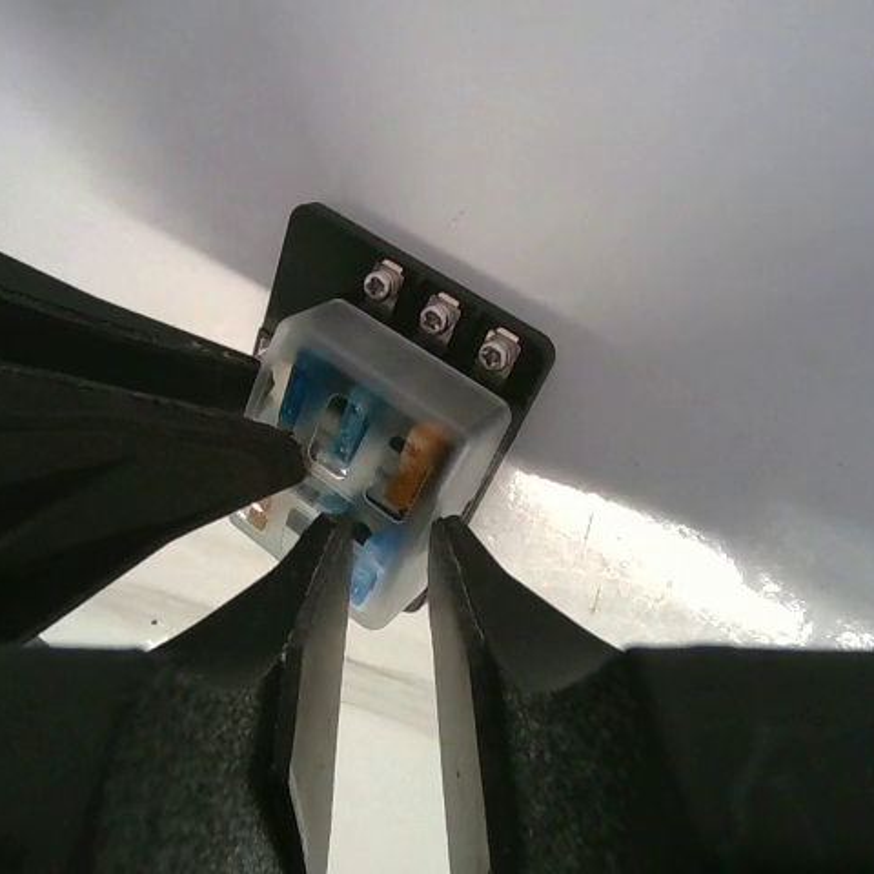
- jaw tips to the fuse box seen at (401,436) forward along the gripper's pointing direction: 0.4 inches
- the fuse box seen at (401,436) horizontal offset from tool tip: right by 0.2 inches
